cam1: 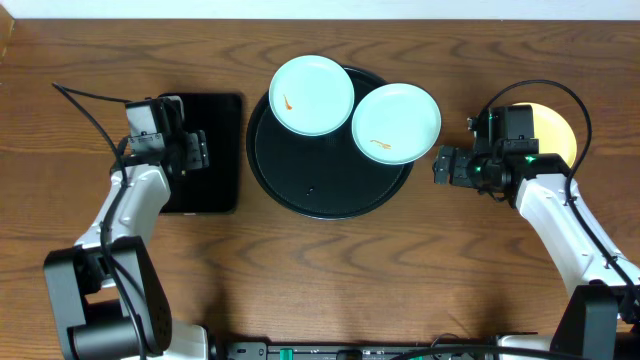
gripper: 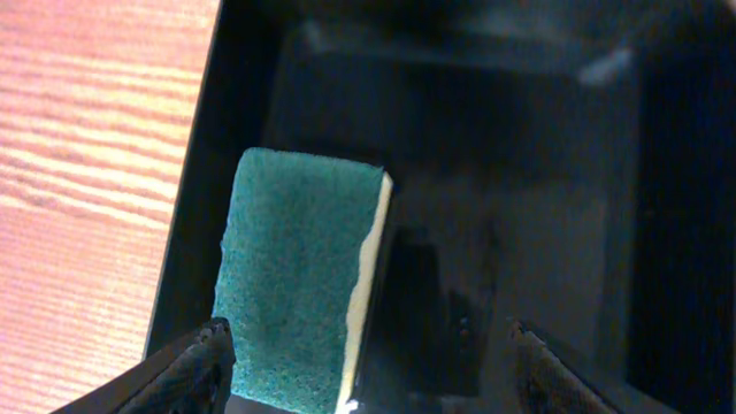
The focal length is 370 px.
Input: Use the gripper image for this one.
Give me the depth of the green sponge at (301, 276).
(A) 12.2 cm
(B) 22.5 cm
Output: A
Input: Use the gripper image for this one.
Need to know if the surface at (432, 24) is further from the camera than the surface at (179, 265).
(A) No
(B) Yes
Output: B
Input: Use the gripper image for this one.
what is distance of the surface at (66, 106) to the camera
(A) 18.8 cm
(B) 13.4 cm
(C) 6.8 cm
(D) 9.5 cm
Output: A
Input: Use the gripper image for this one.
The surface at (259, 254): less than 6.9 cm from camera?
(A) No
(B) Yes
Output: A
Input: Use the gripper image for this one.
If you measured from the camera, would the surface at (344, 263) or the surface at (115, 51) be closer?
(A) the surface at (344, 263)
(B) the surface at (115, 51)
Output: A
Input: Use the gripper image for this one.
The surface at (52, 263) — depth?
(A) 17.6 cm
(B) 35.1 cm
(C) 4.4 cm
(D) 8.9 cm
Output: A
